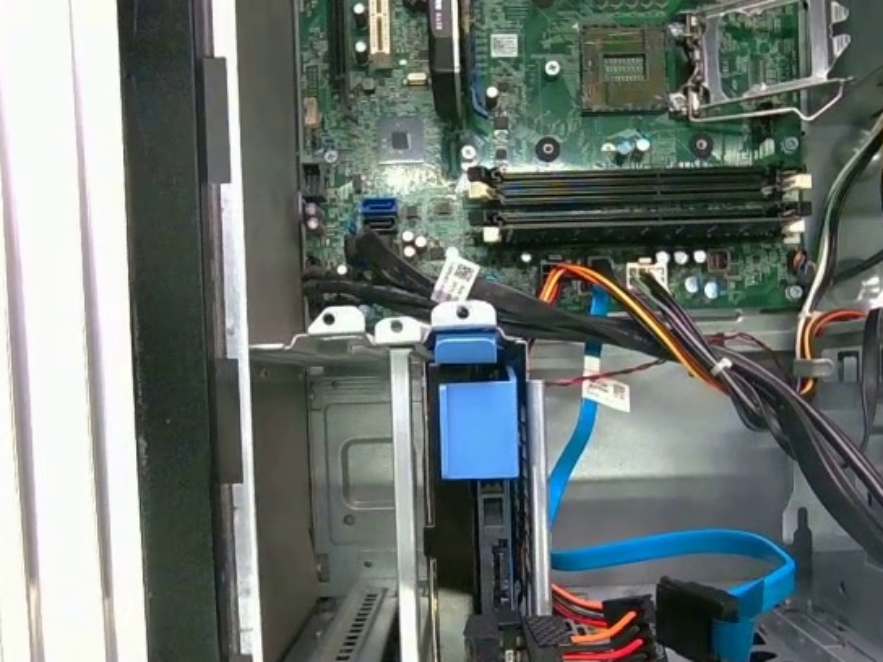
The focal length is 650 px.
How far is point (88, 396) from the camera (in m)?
0.335
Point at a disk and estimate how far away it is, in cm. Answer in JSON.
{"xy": [499, 544], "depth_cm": 18.2}
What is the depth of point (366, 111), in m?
0.313
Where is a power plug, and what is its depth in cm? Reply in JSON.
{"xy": [604, 623], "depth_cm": 18.5}
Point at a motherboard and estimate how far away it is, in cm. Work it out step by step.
Location: (604, 98)
Endpoints: (301, 154), (802, 154)
Apparent size = 802 − 301 = 501 px
Actual size ≈ 24.6 cm
Depth = focal length × actual size / apparent size = 650 × 24.6 / 501 = 31.9 cm
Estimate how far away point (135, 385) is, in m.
0.158
